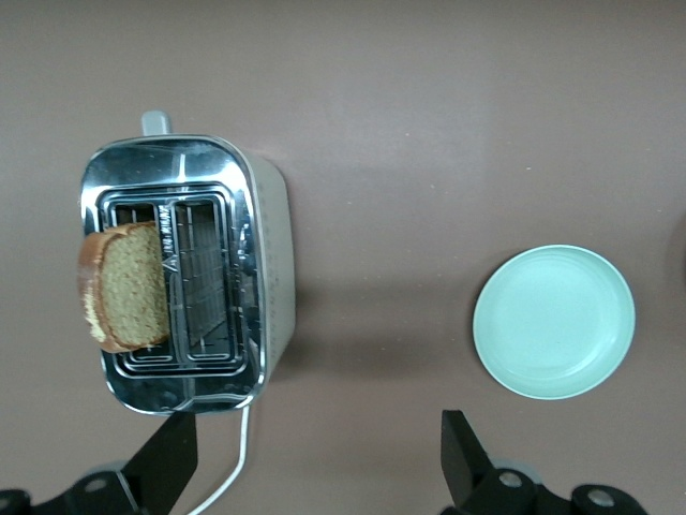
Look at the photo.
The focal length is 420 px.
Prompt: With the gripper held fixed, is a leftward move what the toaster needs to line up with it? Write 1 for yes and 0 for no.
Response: 0

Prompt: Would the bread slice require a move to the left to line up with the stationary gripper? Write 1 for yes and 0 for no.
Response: 0

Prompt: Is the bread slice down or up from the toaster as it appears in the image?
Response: down

